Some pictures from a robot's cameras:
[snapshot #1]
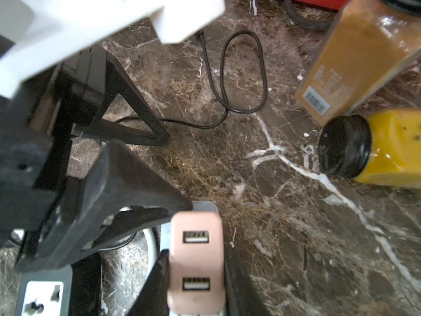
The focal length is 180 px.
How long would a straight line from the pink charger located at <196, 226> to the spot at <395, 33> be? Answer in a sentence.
That's roughly 12.6 centimetres.
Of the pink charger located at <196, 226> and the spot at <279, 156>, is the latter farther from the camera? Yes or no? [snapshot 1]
Yes
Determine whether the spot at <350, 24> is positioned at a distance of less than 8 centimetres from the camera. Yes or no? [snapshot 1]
No
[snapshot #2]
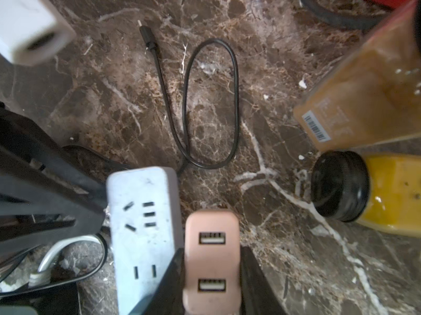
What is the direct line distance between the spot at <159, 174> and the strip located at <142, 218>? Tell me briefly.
~3.0 centimetres
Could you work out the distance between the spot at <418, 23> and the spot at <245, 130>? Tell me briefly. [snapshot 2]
Around 10.4 centimetres, point to point.
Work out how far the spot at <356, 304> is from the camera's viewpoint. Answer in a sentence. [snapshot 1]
I'd estimate 13.5 centimetres.
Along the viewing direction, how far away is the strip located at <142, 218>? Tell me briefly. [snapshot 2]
Approximately 12.2 centimetres.
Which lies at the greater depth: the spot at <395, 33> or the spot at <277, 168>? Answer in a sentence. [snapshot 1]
That would be the spot at <277, 168>.
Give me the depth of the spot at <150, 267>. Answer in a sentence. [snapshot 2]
The depth is 12.0 centimetres.
